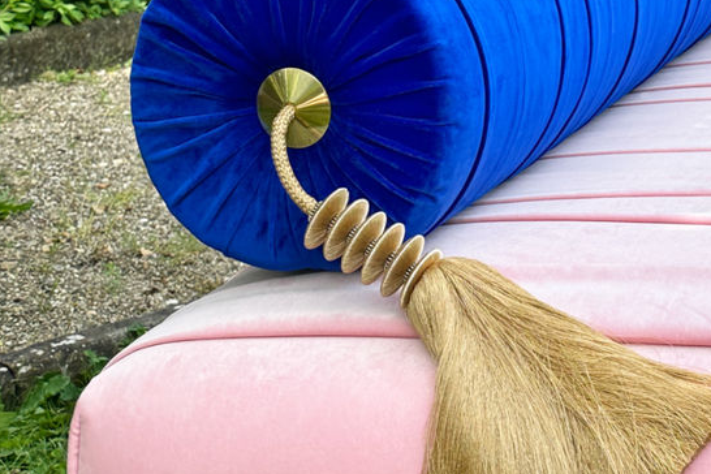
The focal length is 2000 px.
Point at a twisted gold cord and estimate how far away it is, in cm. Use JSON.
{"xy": [353, 227], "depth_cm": 142.2}
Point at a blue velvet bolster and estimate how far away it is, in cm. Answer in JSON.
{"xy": [460, 18], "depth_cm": 146.7}
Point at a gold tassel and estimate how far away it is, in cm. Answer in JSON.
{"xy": [522, 419], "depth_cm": 134.2}
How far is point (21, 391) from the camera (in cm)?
215.5
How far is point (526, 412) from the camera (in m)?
1.345
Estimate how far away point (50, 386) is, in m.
2.135
